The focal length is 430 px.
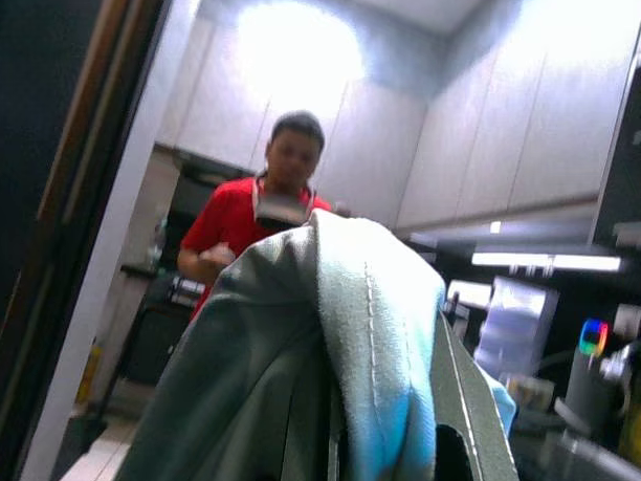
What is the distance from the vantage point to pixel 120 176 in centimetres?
100.6

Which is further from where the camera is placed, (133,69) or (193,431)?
(133,69)

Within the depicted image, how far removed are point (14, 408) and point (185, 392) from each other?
1.025m

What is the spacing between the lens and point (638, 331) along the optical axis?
1.152 meters

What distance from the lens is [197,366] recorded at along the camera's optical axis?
98 mm

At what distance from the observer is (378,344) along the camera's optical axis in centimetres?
7.0

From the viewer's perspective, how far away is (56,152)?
85.2cm

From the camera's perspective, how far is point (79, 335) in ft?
3.383

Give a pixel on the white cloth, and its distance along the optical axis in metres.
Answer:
(355, 339), 0.072 metres

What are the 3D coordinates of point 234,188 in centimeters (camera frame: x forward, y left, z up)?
(128.0, 25.8, 15.5)

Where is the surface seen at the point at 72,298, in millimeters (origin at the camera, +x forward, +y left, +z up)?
(921, 534, -125)

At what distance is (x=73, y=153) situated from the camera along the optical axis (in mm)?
870

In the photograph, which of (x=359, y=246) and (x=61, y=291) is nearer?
(x=359, y=246)

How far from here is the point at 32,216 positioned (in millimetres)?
835

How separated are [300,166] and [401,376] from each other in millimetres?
1131

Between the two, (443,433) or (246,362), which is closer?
(443,433)

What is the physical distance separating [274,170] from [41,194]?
0.555 metres

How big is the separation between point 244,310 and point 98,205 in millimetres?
956
